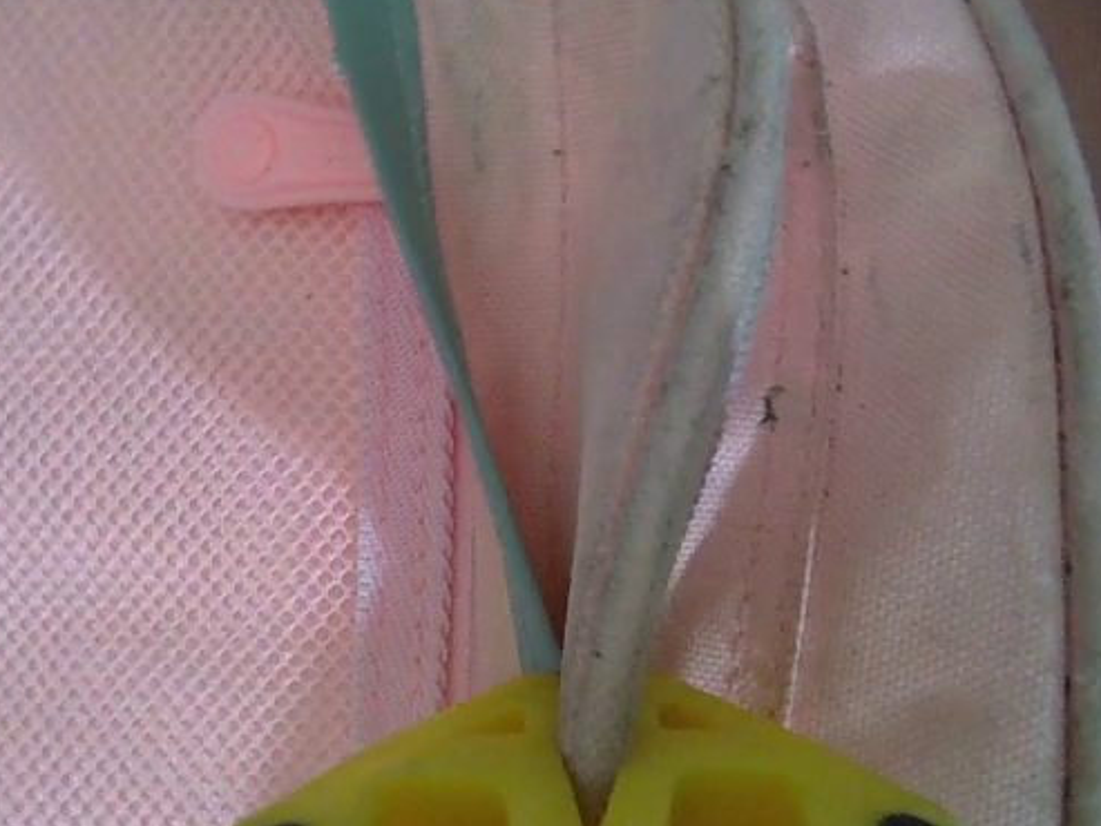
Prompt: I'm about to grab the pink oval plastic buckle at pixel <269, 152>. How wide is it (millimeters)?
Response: 14 millimeters.

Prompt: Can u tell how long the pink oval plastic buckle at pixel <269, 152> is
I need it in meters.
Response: 0.021 meters.

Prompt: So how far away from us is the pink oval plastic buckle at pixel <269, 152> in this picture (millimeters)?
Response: 109 millimeters.

